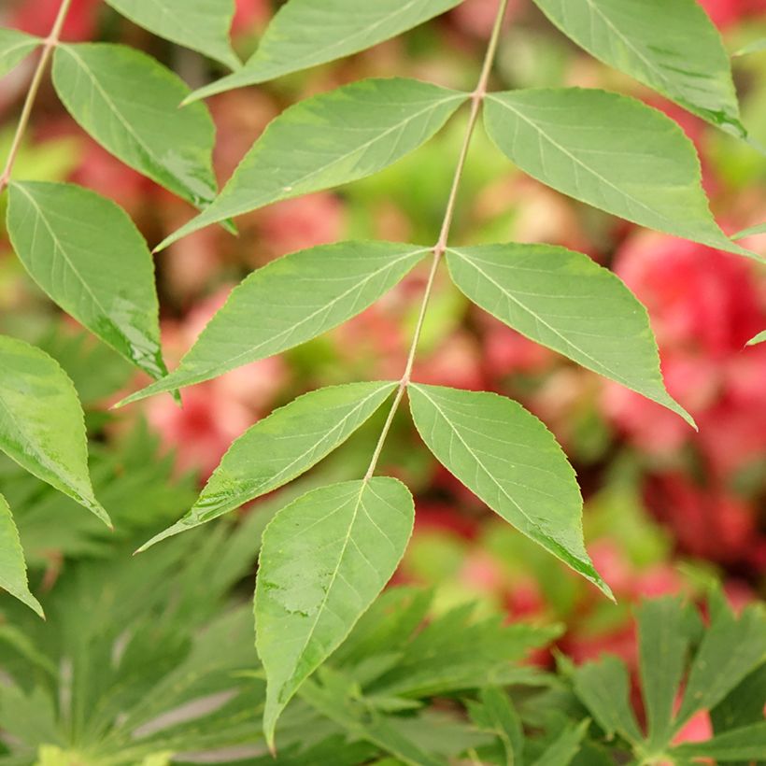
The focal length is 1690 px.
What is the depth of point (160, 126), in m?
0.477
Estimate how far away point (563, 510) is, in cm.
40.1
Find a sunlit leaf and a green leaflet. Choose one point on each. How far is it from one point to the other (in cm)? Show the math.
Sunlit leaf: at (290, 306), depth: about 43.8 cm
Green leaflet: at (332, 143), depth: about 45.7 cm
Gap in the image plane: about 4.6 cm
Depth gap = 45.7 - 43.8 = 1.9 cm
Total distance = sqrt(gap in the image plane^2 + depth gap^2) = sqrt(4.6^2 + 1.9^2) = 5.0 cm
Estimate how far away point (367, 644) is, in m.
0.571
